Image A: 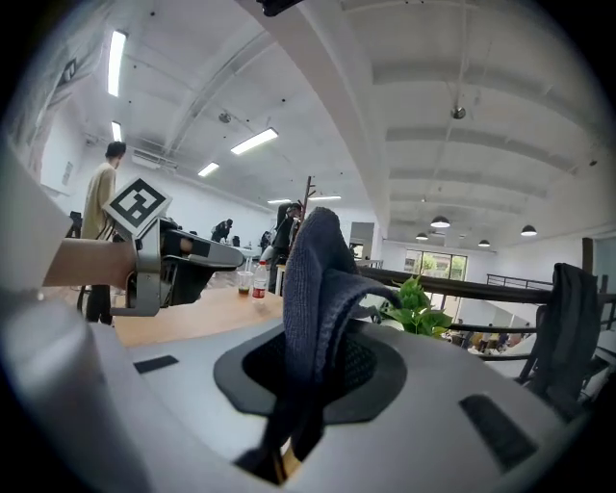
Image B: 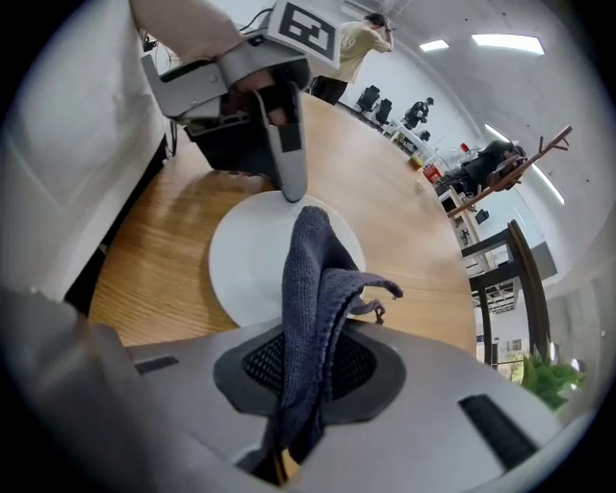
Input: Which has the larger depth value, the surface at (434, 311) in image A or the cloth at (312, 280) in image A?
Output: The surface at (434, 311) in image A
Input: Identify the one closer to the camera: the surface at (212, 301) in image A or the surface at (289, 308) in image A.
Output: The surface at (289, 308) in image A
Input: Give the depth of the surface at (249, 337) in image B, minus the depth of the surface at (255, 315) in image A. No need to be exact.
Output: -51 cm
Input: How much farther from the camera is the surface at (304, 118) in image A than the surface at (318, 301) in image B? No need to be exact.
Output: 241 cm
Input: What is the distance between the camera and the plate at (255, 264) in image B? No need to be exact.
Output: Around 13 cm
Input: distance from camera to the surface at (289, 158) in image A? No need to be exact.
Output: Around 399 cm
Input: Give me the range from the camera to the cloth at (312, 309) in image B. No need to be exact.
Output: Around 8 cm
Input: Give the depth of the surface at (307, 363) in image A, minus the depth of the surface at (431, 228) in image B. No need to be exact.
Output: -26 cm
